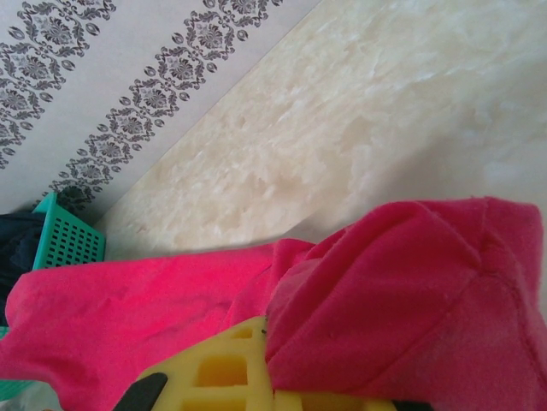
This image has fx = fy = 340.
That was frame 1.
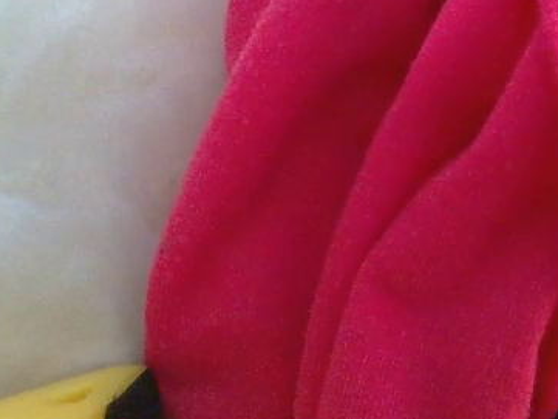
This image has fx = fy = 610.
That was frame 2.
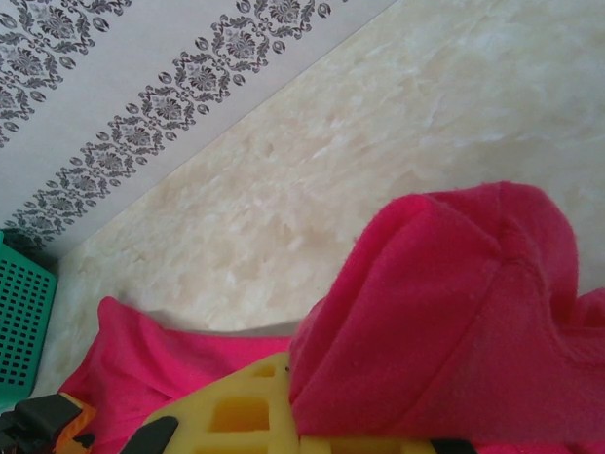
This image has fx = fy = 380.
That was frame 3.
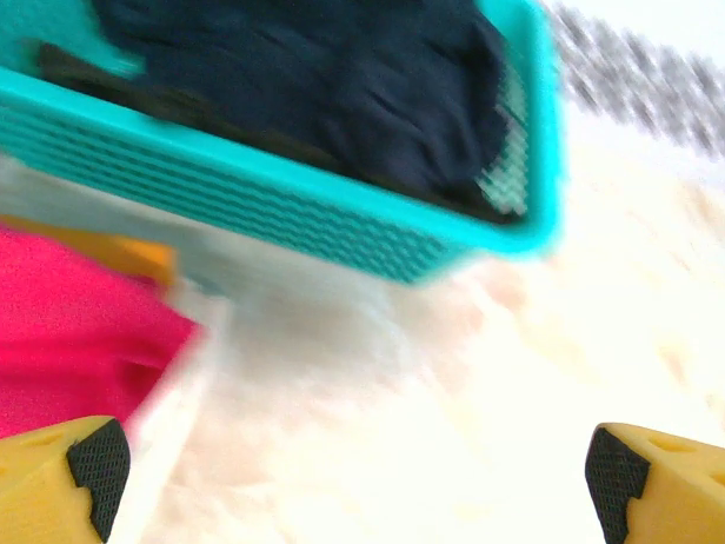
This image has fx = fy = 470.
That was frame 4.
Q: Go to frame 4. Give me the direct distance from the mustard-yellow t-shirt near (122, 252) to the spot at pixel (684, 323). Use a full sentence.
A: Measured in 3D, the distance from the mustard-yellow t-shirt near (122, 252) to the spot at pixel (684, 323) is 39.7 centimeters.
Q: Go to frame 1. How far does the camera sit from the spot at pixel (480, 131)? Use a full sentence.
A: The z-distance from the camera to the spot at pixel (480, 131) is 23.1 centimeters.
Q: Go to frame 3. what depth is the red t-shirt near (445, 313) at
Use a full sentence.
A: Along the camera's viewing axis, the red t-shirt near (445, 313) is 6.7 centimeters out.
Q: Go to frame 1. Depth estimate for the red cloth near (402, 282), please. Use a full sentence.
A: The camera sees the red cloth near (402, 282) at a depth of 6.5 centimeters.
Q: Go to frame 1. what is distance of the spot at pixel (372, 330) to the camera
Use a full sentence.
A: Looking through the camera, the spot at pixel (372, 330) is about 6.3 centimeters away.
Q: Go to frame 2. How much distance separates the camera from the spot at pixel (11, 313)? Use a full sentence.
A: The range from the camera to the spot at pixel (11, 313) is 8.9 centimeters.
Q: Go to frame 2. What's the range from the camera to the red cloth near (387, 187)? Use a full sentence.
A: The camera is separated from the red cloth near (387, 187) by 7.9 centimeters.
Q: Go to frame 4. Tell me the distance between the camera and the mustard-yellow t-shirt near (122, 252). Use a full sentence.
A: The camera is separated from the mustard-yellow t-shirt near (122, 252) by 20.7 centimeters.
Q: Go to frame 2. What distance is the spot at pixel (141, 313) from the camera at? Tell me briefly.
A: The depth of the spot at pixel (141, 313) is 9.8 centimeters.
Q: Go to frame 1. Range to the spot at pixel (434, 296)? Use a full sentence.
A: The photo places the spot at pixel (434, 296) at a depth of 6.5 centimeters.
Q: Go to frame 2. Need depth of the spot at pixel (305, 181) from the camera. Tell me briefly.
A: The depth of the spot at pixel (305, 181) is 8.8 centimeters.
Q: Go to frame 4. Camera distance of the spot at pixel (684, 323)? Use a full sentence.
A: The camera depth at the spot at pixel (684, 323) is 36.4 centimeters.
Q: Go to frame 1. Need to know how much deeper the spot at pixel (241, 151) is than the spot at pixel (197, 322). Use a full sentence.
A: From the viewpoint, the spot at pixel (241, 151) is farther than the spot at pixel (197, 322) by approximately 8.0 centimeters.
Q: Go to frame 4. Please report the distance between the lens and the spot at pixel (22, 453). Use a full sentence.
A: Relative to the camera, the spot at pixel (22, 453) sits at a depth of 7.3 centimeters.
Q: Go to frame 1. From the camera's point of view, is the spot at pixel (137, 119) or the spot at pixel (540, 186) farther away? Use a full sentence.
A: Between the spot at pixel (540, 186) and the spot at pixel (137, 119), the greater distance from the camera belongs to the spot at pixel (137, 119).
